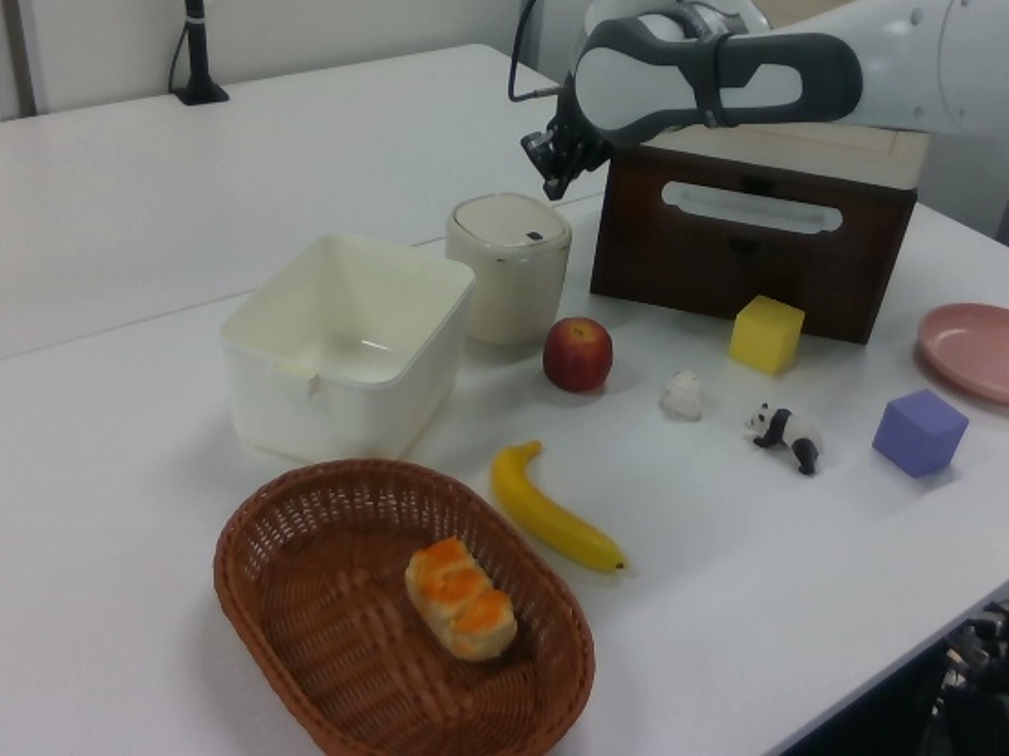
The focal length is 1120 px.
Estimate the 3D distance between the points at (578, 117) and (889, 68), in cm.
38.3
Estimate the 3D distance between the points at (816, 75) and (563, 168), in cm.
42.7
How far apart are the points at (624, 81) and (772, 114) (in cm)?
12.8
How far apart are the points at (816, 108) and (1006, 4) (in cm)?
13.3
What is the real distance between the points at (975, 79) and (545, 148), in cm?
49.2
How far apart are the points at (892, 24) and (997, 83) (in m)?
0.081
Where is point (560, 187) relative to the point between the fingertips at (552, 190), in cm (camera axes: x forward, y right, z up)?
-2.4, 0.7, 0.1
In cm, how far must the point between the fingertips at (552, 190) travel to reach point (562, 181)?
3.3
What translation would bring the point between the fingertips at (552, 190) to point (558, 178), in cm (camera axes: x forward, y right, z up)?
-3.3, 0.4, 1.0
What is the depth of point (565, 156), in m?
1.142
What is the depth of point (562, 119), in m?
1.085
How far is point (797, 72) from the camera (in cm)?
75.7
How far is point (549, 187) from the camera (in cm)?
118.1
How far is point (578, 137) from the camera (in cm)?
110.8
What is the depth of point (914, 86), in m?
0.727
